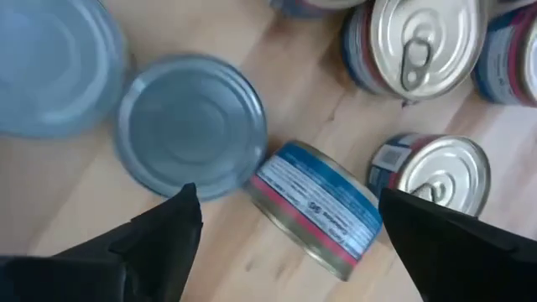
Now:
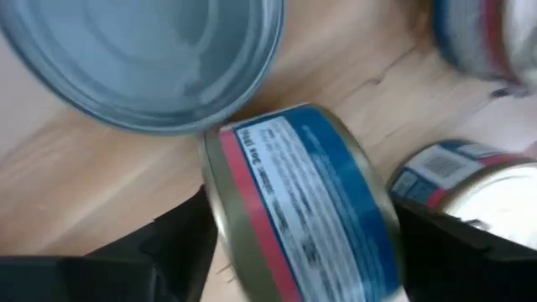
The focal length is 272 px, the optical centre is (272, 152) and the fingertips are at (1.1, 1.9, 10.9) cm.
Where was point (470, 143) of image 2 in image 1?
[406, 136]
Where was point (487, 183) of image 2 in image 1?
[417, 160]
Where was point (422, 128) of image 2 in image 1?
[372, 136]
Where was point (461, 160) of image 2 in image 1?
[401, 150]
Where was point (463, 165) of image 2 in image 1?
[402, 153]
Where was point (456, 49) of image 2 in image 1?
[369, 86]
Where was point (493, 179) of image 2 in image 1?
[419, 157]
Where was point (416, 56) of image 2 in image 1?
[349, 95]
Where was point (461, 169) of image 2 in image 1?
[401, 156]
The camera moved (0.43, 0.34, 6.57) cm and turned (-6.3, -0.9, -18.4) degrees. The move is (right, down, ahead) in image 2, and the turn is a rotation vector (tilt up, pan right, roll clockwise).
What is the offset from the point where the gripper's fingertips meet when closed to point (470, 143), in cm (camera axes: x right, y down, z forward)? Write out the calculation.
Same point in image 1: (406, 136)
Lens distortion: small
Corrected for the turn = (406, 136) rotated by (6.3, 0.9, 18.4) degrees = (415, 151)
Shift in x = 415 - 470 = -55 px
Pixels from centre = 415 - 272 = 143 px
Depth = (focal length · move right - pixels from centre · move ahead) / shift = (272 · 0.43 - 143 · 6.57) / (-55) = (116.96 - 939.51) / (-55) = -822.55 / (-55) = 15.0 cm
Right of the camera ≈ 11.1 cm
Down from the camera ≈ -0.5 cm
Offset = (right, down, depth) - fingertips = (11.1, -0.5, 15.0) - (1.1, 1.9, 10.9) = (10.0, -2.4, 4.1) cm
Is that point where the fingertips would close? no
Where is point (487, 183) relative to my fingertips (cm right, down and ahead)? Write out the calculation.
Same point in image 1: (417, 160)
Lens distortion: small
Corrected for the turn = (417, 160) rotated by (6.3, 0.9, 18.4) degrees = (416, 177)
Shift in x = 416 - 487 = -71 px
Pixels from centre = 416 - 272 = 144 px
Depth = (focal length · move right - pixels from centre · move ahead) / shift = (272 · 0.43 - 144 · 6.57) / (-71) = (116.96 - 946.08) / (-71) = -829.12 / (-71) = 11.7 cm
Right of the camera ≈ 9.4 cm
Down from the camera ≈ 1.4 cm
Offset = (right, down, depth) - fingertips = (9.4, 1.4, 11.7) - (1.1, 1.9, 10.9) = (8.3, -0.5, 0.8) cm
Is that point where the fingertips would close? no
